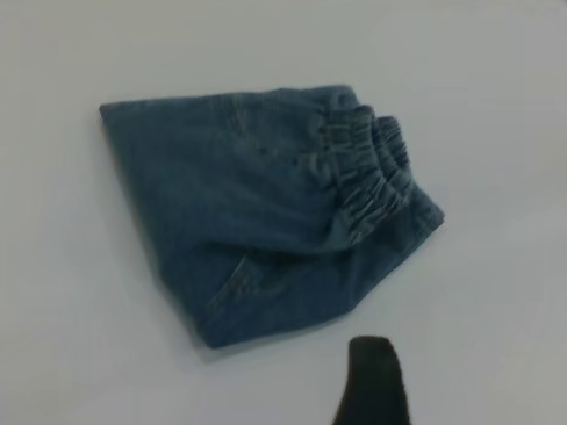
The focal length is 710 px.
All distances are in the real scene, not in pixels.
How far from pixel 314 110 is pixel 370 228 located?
0.14 metres

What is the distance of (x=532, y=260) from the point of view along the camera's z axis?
703mm

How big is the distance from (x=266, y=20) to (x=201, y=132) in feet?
0.75

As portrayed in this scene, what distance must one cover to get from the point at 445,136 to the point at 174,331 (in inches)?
14.97

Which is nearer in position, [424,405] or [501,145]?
[424,405]

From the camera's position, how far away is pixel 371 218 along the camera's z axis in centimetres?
61.8

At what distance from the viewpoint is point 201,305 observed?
55.8 cm

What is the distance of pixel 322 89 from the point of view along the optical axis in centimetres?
72.6

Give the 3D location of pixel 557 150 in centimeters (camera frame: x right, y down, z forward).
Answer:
(30.9, -7.0, 80.8)

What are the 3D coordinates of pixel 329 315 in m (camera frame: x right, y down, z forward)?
(0.038, 0.086, 0.593)

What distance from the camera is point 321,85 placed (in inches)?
30.36

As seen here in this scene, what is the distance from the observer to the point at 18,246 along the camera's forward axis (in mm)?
570

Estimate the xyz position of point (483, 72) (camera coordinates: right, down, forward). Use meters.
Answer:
(0.239, -0.167, 0.856)

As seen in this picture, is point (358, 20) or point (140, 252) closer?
point (140, 252)

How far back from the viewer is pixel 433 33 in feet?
2.87

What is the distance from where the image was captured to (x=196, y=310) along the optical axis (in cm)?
55.6

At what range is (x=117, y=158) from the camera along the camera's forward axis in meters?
0.65

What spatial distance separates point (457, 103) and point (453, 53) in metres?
0.09

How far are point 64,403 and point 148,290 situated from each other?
4.33 inches

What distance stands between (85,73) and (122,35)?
6.8cm

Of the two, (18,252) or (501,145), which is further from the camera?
(501,145)
